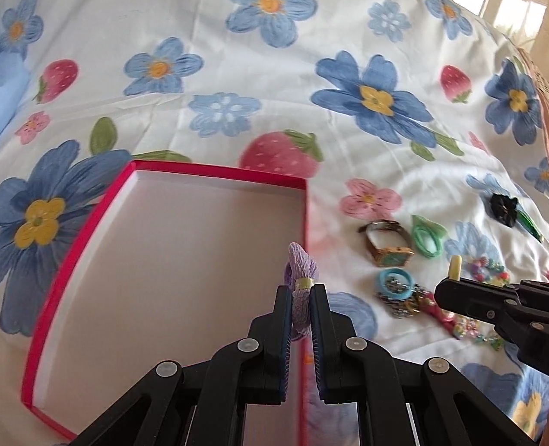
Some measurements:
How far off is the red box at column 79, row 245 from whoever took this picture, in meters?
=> 0.20 m
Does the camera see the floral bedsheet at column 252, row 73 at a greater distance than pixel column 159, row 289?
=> yes
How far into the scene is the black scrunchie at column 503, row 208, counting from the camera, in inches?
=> 12 in
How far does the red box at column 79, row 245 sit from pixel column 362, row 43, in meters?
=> 0.60 m
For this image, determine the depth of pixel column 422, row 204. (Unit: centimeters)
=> 31 cm
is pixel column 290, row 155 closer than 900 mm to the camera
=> yes
